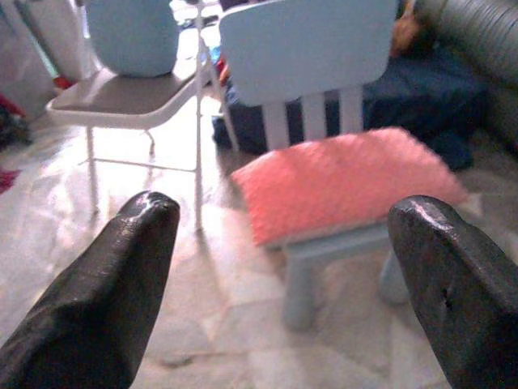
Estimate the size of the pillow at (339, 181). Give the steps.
Physical span ≈ 41.2 cm
Opposite edges: (248, 204), (439, 158)
Span in pixels = √((439 − 248)² + (204 − 158)²) = 196 px
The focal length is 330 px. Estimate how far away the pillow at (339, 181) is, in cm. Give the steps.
Depth = focal length × physical span / span in pixels = 330 × 41.2 / 196 = 69.4 cm
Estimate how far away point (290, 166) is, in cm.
67.8
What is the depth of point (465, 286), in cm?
6.7
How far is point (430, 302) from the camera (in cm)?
8.0
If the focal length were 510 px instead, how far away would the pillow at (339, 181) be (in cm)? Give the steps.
Depth = focal length × physical span / span in pixels = 510 × 41.2 / 196 = 107.2 cm
